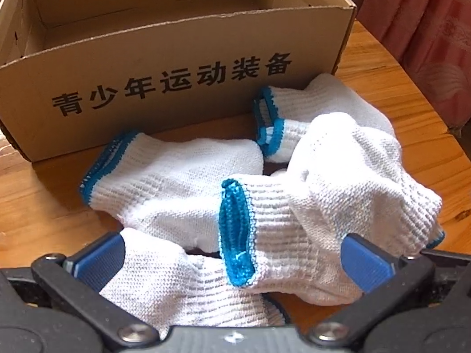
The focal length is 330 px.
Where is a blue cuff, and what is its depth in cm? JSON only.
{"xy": [236, 224], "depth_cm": 18.3}
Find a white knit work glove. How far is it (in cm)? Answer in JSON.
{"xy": [161, 188], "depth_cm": 21.1}
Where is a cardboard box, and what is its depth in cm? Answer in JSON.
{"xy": [154, 29], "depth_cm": 20.2}
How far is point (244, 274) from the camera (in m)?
0.170
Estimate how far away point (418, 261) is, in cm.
8.8
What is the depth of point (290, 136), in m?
0.225
